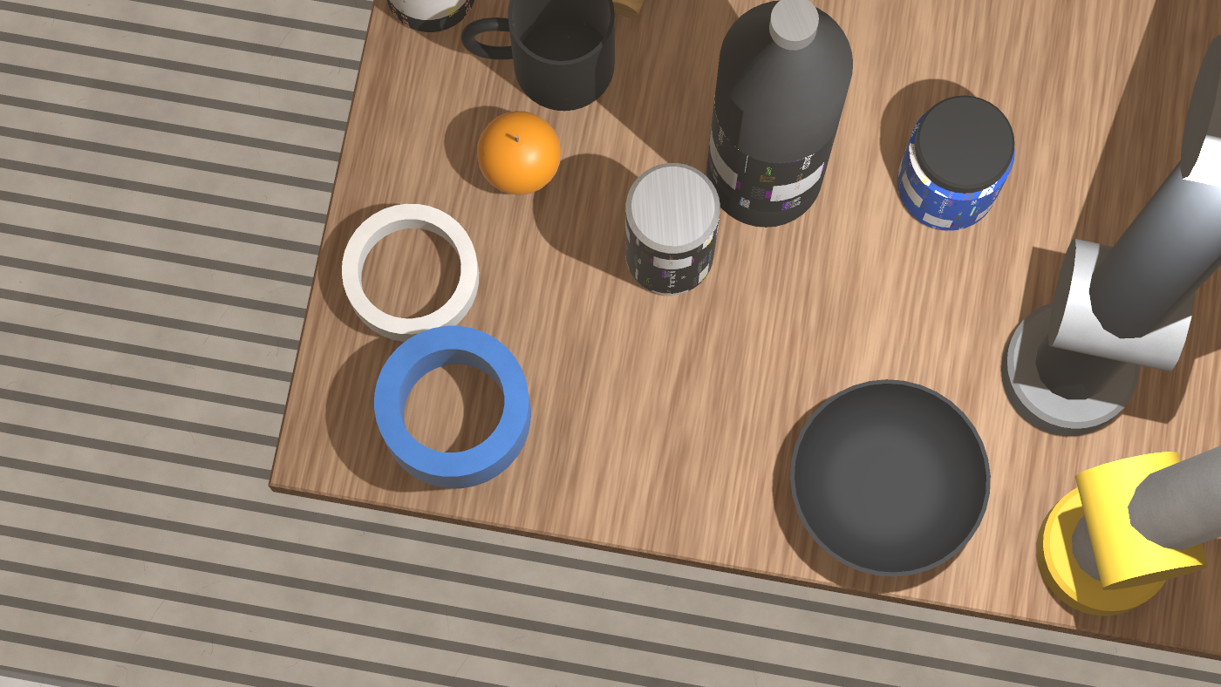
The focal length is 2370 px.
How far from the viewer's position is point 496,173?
1.737 metres

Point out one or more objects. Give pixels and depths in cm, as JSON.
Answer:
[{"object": "can", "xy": [671, 228], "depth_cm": 164.6}, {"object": "bottle", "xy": [776, 111], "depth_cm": 153.8}]

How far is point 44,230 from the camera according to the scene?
7.979ft

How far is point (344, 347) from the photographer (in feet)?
5.749

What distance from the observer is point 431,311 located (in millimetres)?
1759

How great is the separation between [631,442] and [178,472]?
2.562 feet

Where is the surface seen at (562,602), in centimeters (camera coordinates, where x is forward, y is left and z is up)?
(234.0, 4.8, -25.6)

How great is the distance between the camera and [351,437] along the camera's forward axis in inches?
68.36

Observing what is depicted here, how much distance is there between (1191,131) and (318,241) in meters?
1.373

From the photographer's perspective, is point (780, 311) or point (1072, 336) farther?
point (780, 311)

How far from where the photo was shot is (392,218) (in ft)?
5.744

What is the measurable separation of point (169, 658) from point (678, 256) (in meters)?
0.906

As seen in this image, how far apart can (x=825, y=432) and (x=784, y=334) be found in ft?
0.276

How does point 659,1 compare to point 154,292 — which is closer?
point 659,1

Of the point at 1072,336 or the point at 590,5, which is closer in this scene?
the point at 1072,336

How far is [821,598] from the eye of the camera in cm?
234.0

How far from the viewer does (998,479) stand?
5.667 feet

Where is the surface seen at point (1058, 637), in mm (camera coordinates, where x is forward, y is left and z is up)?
(2330, -440, -289)
